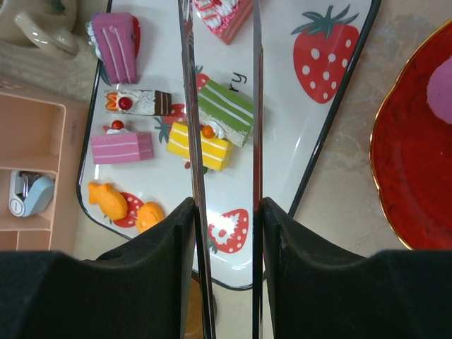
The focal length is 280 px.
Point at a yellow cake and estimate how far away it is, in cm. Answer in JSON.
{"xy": [217, 150], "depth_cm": 28.0}
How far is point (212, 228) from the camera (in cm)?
32.8
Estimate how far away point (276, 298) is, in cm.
9.3
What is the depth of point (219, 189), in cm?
31.7
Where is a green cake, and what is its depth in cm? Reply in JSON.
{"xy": [223, 107], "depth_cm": 26.3}
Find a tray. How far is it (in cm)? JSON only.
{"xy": [299, 112], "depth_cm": 27.6}
